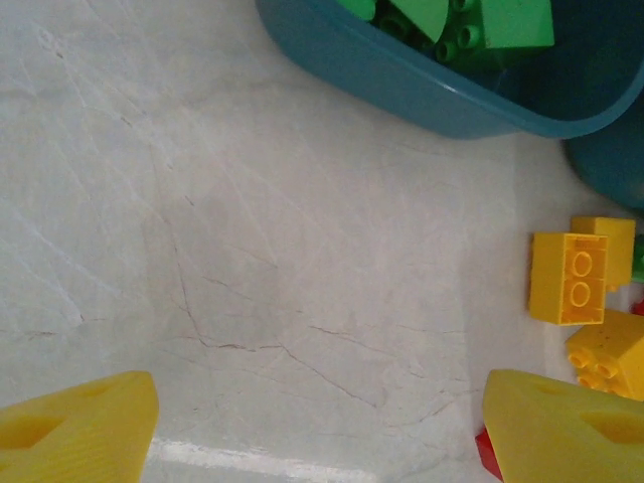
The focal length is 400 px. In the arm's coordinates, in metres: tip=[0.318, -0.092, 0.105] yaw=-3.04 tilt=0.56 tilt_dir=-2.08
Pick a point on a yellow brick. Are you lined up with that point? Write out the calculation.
Yellow brick: pixel (607, 351)
Where the gripper would land: (250, 322)
Offset right in the image: about 0.187 m
Offset up in the image: about -0.025 m
Image right, in the arm's axes = (cos(yaw), sin(yaw)) = (cos(-3.04), sin(-3.04)) = (-0.995, -0.101)
Image up, in the arm's axes = (-sin(yaw), cos(yaw)) = (0.101, -0.995)
Move = offset right * image right + offset up * image up = 0.187 * (-0.995, -0.101) + (-0.025) * (0.101, -0.995) = (-0.189, 0.006) m
Goal = tip + move = (0.318, -0.092) + (-0.189, 0.006) = (0.129, -0.086) m
Distance to move = sqrt((-0.189)^2 + 0.006^2) = 0.189 m
Lined up (within 0.02 m)? 0.189 >= 0.02, so no
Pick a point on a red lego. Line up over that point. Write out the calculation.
Red lego: pixel (481, 447)
Where the gripper would land: (250, 322)
Offset right in the image: about 0.125 m
Offset up in the image: about -0.078 m
Image right, in the arm's axes = (cos(yaw), sin(yaw)) = (cos(-3.04), sin(-3.04)) = (-0.995, -0.101)
Image up, in the arm's axes = (-sin(yaw), cos(yaw)) = (0.101, -0.995)
Move = offset right * image right + offset up * image up = 0.125 * (-0.995, -0.101) + (-0.078) * (0.101, -0.995) = (-0.132, 0.065) m
Goal = tip + move = (0.318, -0.092) + (-0.132, 0.065) = (0.186, -0.027) m
Distance to move = sqrt((-0.132)^2 + 0.065^2) = 0.147 m
Lined up before the move (within 0.02 m)? 0.147 >= 0.02, so no
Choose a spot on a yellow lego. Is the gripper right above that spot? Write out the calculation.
Yellow lego: pixel (569, 261)
Where the gripper would land: (250, 322)
Offset right in the image: about 0.161 m
Offset up in the image: about 0.024 m
Image right, in the arm's axes = (cos(yaw), sin(yaw)) = (cos(-3.04), sin(-3.04)) = (-0.995, -0.101)
Image up, in the arm's axes = (-sin(yaw), cos(yaw)) = (0.101, -0.995)
Move = offset right * image right + offset up * image up = 0.161 * (-0.995, -0.101) + 0.024 * (0.101, -0.995) = (-0.158, -0.040) m
Goal = tip + move = (0.318, -0.092) + (-0.158, -0.040) = (0.160, -0.132) m
Distance to move = sqrt((-0.158)^2 + (-0.040)^2) = 0.163 m
Lined up (within 0.02 m)? 0.163 >= 0.02, so no
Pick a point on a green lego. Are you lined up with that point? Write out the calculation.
Green lego: pixel (490, 34)
Where the gripper would land: (250, 322)
Offset right in the image: about 0.097 m
Offset up in the image: about 0.124 m
Image right, in the arm's axes = (cos(yaw), sin(yaw)) = (cos(-3.04), sin(-3.04)) = (-0.995, -0.101)
Image up, in the arm's axes = (-sin(yaw), cos(yaw)) = (0.101, -0.995)
Move = offset right * image right + offset up * image up = 0.097 * (-0.995, -0.101) + 0.124 * (0.101, -0.995) = (-0.084, -0.133) m
Goal = tip + move = (0.318, -0.092) + (-0.084, -0.133) = (0.234, -0.225) m
Distance to move = sqrt((-0.084)^2 + (-0.133)^2) = 0.157 m
Lined up (within 0.02 m)? 0.157 >= 0.02, so no
